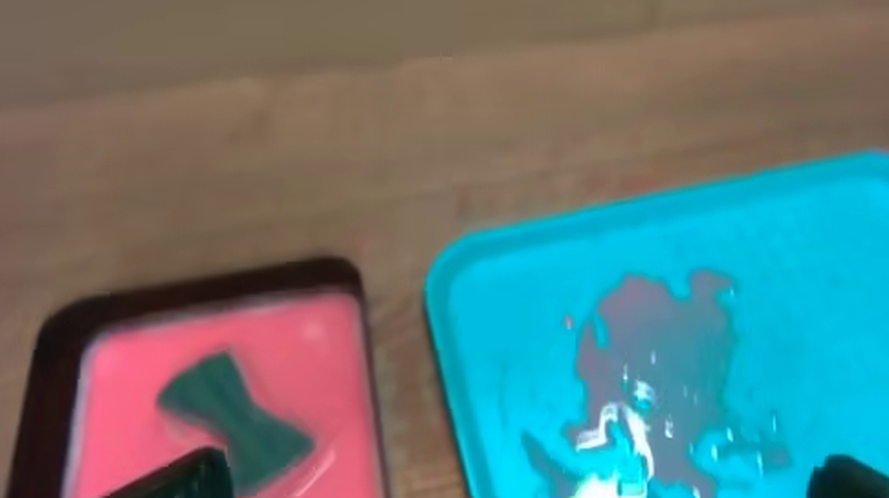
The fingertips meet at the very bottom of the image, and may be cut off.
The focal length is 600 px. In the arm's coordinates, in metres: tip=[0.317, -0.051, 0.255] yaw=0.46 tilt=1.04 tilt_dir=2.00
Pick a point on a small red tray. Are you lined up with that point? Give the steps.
Small red tray: pixel (118, 379)
Where the gripper would land if it went straight down: below the image
Error right in the image ≈ -0.233 m
Error up in the image ≈ 0.116 m
Image right, in the arm's axes = (cos(yaw), sin(yaw)) = (cos(0.46), sin(0.46)) = (0.896, 0.444)
Image up, in the arm's axes = (-sin(yaw), cos(yaw)) = (-0.444, 0.896)
Move = error right × image right + error up × image up = -0.233 × (0.896, 0.444) + 0.116 × (-0.444, 0.896) = (-0.260, 0.000) m
New position = tip + move = (0.317, -0.051) + (-0.260, 0.000) = (0.057, -0.051) m
Distance to move = √((-0.260)² + 0.000²) = 0.260 m
Lined up (within 0.02 m)? 0.260 ≥ 0.02, so no
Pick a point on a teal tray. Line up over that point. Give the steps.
Teal tray: pixel (888, 343)
Where the gripper would land if it went straight down: below the image
Error right in the image ≈ 0.264 m
Error up in the image ≈ 0.159 m
Image right, in the arm's axes = (cos(yaw), sin(yaw)) = (cos(0.46), sin(0.46)) = (0.896, 0.444)
Image up, in the arm's axes = (-sin(yaw), cos(yaw)) = (-0.444, 0.896)
Move = error right × image right + error up × image up = 0.264 × (0.896, 0.444) + 0.159 × (-0.444, 0.896) = (0.166, 0.260) m
New position = tip + move = (0.317, -0.051) + (0.166, 0.260) = (0.483, 0.209) m
Distance to move = √(0.166² + 0.260²) = 0.308 m
Lined up before moving (within 0.02 m)? 0.308 ≥ 0.02, so no
